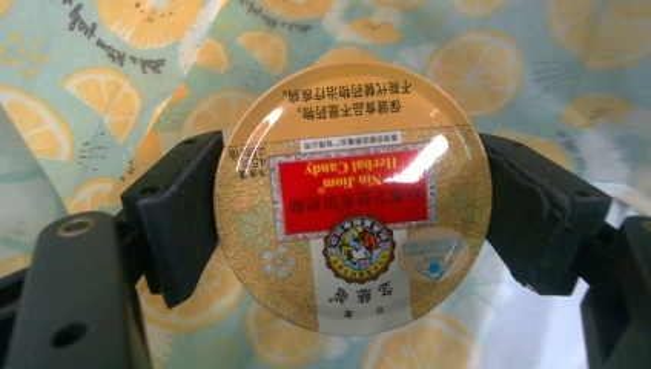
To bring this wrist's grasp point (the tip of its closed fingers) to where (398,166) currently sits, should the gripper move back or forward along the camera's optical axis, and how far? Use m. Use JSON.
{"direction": "back", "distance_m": 0.025}

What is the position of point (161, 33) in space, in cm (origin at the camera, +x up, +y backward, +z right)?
(8.2, -18.0, -8.9)

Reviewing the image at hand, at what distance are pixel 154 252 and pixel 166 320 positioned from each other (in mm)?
81

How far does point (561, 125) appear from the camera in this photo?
0.17 meters

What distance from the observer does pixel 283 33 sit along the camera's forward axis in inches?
7.33

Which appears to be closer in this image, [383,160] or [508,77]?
[383,160]

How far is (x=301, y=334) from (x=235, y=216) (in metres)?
0.08

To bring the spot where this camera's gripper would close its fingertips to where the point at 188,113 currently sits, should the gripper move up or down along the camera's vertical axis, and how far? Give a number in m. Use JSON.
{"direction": "up", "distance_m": 0.032}

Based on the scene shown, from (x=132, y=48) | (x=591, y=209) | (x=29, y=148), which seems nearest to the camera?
(x=591, y=209)

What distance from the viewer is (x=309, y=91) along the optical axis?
0.252 feet

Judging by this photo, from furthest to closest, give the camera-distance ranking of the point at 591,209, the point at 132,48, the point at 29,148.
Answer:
the point at 132,48 > the point at 29,148 > the point at 591,209

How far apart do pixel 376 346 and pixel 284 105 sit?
4.27 inches

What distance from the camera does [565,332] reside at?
0.470ft

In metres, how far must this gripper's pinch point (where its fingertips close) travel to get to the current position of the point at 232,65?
0.11

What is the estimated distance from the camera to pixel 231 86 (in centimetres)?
17.4

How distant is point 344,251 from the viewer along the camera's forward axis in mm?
84

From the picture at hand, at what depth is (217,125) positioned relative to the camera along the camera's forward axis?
0.549 ft

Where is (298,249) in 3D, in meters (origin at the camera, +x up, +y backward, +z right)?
(-0.016, -0.081, -0.007)

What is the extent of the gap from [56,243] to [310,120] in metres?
0.06

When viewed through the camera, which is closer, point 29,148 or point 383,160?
point 383,160

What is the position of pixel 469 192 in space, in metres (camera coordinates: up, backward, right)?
(-0.002, -0.085, 0.037)

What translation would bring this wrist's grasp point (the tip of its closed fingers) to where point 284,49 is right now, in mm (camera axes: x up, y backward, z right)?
(69, -75, -27)

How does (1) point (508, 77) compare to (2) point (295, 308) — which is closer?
(2) point (295, 308)

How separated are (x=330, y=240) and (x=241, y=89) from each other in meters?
0.12

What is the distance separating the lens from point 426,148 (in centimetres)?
8.3

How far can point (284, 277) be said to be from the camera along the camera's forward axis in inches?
3.26
